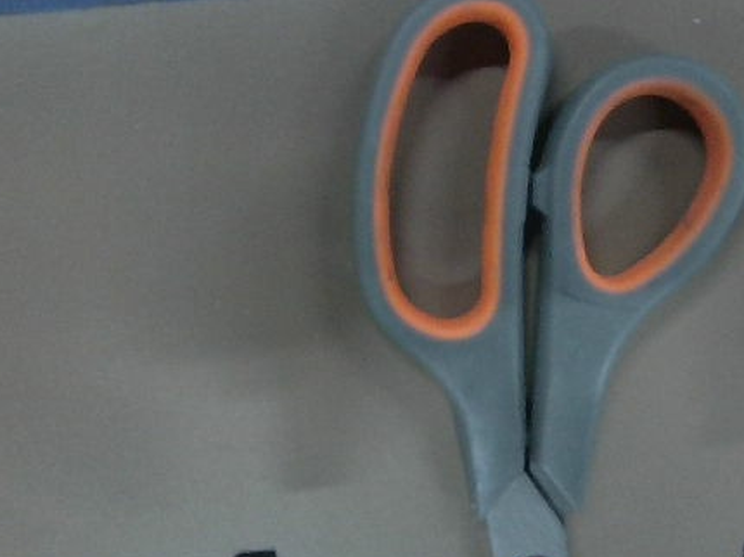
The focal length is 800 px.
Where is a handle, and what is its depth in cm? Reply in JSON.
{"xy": [471, 352], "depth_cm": 15.9}
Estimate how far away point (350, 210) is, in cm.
16.4
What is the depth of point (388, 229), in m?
0.161
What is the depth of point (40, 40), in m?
0.155
